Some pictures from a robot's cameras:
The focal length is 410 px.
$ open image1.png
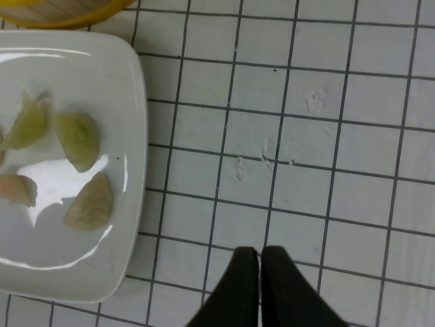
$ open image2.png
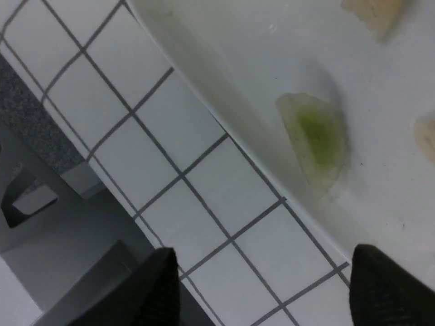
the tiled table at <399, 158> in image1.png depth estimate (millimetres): 321
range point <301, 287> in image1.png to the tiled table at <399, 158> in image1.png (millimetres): 267
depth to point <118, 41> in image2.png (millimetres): 243
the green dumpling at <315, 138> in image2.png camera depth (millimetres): 205
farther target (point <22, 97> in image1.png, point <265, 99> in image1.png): point <22, 97> in image1.png
